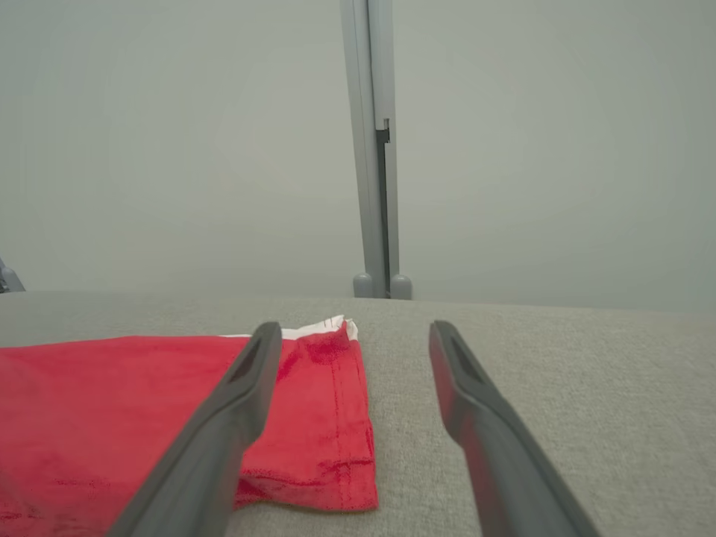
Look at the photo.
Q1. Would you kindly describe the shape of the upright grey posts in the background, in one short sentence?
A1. They are long, narrow and mostly straight.

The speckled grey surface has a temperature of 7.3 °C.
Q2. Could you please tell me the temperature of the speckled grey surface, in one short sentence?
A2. The temperature of the speckled grey surface is 7.3 °C.

Q3. Which has more distance from the camera: the surface at (331, 250) or the garment at pixel (98, 418)? Use a full sentence.
A3. Of the garment at pixel (98, 418) and the surface at (331, 250), the more remote from the camera is the surface at (331, 250).

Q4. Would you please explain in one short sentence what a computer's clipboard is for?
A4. It temporarily holds copied or cut data so that it can be pasted elsewhere.

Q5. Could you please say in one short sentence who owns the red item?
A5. I can't tell from the photo who owns it.

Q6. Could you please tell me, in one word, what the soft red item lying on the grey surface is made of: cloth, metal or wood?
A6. Cloth

